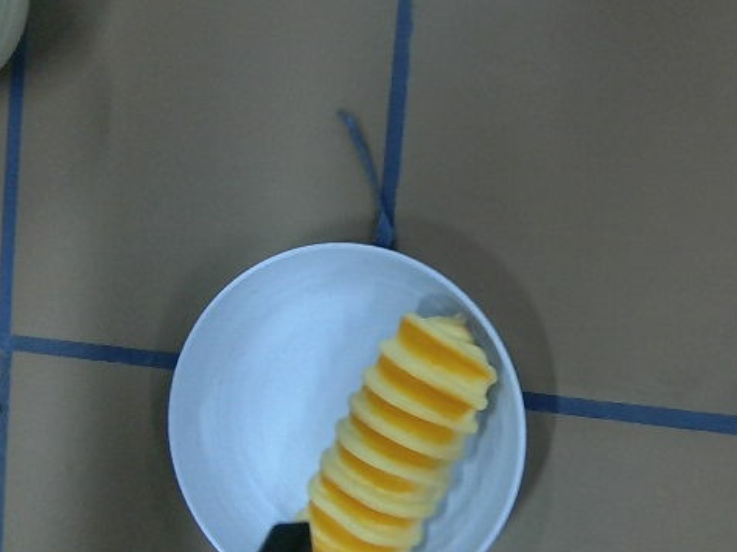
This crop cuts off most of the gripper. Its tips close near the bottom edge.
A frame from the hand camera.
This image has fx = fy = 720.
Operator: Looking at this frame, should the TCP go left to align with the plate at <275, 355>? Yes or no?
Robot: Yes
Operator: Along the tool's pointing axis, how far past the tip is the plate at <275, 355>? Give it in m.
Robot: ~0.256 m
